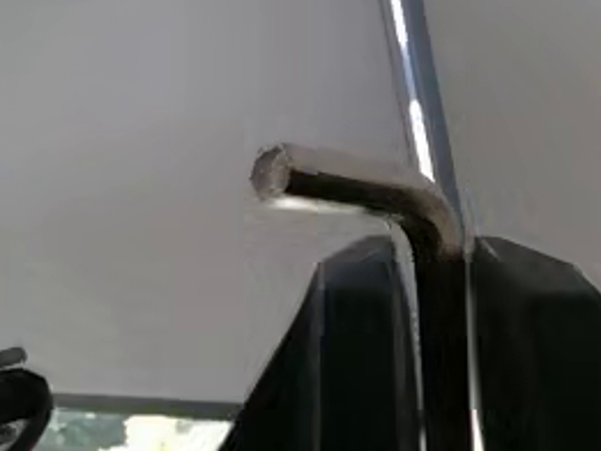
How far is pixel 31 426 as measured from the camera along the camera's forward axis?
0.643 feet

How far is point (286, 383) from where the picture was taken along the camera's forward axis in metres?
0.073

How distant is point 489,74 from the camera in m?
0.788

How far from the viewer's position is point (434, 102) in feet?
2.706

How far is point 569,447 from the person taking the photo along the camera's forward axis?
65 mm

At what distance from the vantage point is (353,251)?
92mm

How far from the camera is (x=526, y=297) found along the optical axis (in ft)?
0.254

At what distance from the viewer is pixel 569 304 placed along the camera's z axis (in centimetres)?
7.6

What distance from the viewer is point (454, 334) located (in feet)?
0.291

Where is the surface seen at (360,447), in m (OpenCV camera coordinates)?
(0.004, 0.016, 0.066)

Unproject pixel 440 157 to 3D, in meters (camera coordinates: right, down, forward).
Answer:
(0.127, -0.062, 0.826)
